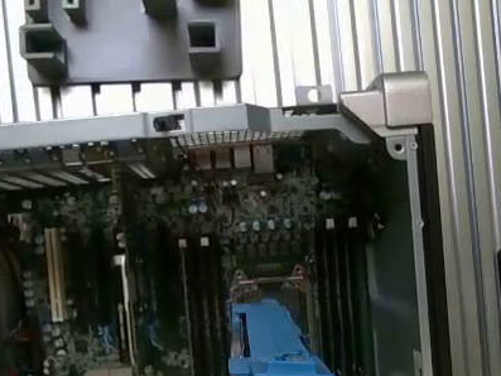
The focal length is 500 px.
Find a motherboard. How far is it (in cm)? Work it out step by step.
Pixel: (138, 259)
Edges: (27, 308), (366, 282)
Size in the image = sqrt((366 - 27)^2 + (308 - 282)^2) = 340 px
True size ≈ 31.9 cm
Depth = focal length * true size / size in the image = 500 * 31.9 / 340 = 46.9 cm
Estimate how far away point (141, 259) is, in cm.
45.0
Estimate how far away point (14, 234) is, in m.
0.44
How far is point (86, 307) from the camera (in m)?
0.47
